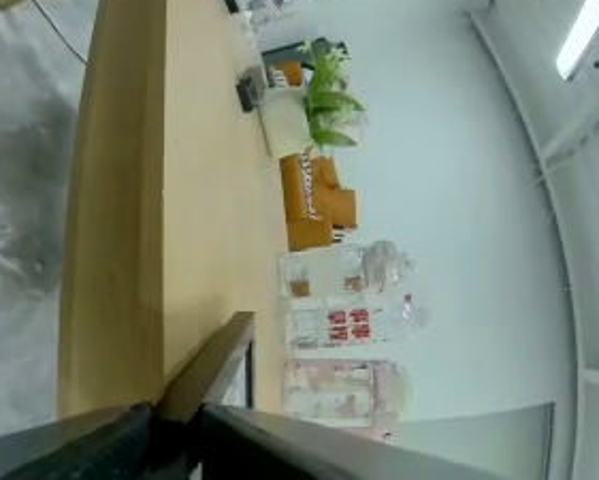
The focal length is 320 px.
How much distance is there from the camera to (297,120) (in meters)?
0.55

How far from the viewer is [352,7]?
10.610 feet

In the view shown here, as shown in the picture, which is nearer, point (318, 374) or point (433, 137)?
point (318, 374)

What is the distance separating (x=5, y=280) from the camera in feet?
1.27

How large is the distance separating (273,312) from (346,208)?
9.048ft

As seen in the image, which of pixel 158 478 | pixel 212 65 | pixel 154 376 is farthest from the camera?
pixel 212 65

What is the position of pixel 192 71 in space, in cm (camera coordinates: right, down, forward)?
(-7.8, -13.7, 23.1)

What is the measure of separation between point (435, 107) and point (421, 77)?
0.39m

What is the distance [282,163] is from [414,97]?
1.74 meters

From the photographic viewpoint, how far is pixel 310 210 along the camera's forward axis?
2770 mm

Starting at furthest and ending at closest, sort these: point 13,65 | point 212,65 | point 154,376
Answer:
point 13,65 > point 212,65 > point 154,376

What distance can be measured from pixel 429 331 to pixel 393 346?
1.132ft

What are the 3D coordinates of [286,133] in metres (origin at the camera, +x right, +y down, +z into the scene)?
(-0.016, -0.185, 0.555)

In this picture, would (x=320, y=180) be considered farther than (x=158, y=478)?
Yes

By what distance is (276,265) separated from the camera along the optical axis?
49.2 centimetres

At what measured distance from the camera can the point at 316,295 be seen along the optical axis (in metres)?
0.50

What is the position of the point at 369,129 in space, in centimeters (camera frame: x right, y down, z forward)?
(76.1, -113.2, 338.4)

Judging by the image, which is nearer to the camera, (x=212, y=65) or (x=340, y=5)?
(x=212, y=65)

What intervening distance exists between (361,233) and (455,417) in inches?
73.25

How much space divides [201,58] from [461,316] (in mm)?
3161

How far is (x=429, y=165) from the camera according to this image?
10.577 feet

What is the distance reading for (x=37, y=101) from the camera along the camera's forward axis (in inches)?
19.52

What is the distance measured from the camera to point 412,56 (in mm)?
3494
